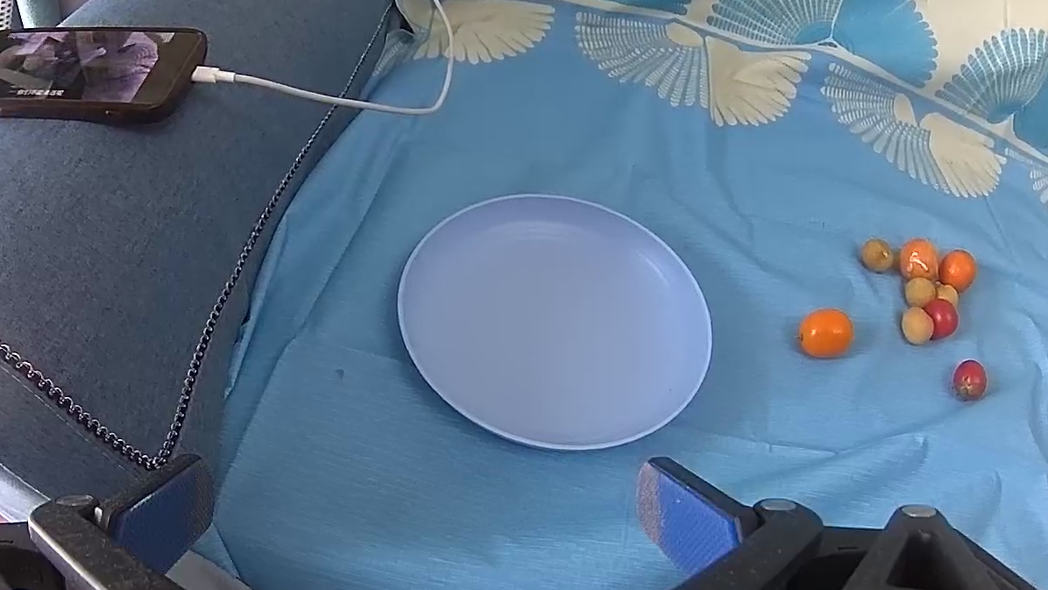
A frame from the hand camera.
If objects in the photo were listed from top to bottom, which of the phone or the orange fruit at x=824, y=333 would come earlier? Answer: The phone.
So that the arms' paths don't cross, which object should the left-hand arm in the image handle, the orange fruit at x=824, y=333 or the phone? Answer: The phone.
If someone behind the camera can't find the orange fruit at x=824, y=333, should I say check to the right or left of the phone? Answer: Right.
